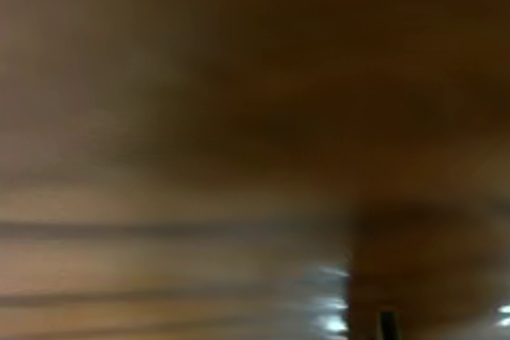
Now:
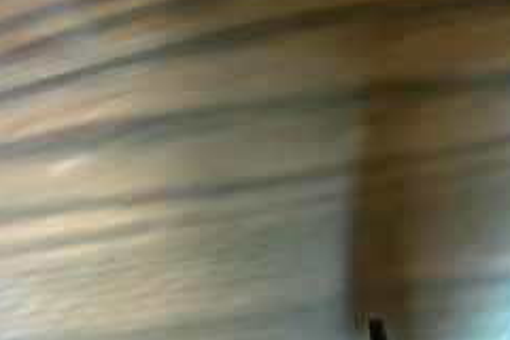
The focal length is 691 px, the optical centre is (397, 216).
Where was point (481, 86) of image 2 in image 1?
out of view
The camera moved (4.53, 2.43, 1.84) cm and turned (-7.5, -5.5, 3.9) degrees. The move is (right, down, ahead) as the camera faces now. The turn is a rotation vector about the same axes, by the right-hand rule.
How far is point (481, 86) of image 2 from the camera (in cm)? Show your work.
Same point in image 1: out of view, so can't triangulate
Estimated depth ~ 8.0 cm
